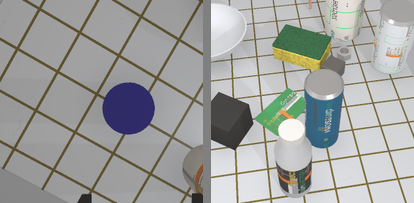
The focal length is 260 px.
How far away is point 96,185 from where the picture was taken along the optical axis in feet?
0.934

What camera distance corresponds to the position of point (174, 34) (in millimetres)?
271

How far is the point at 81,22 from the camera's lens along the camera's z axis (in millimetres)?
275

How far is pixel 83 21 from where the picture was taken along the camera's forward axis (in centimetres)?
27.5

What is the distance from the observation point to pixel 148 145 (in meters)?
0.279

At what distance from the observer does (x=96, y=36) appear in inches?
10.85
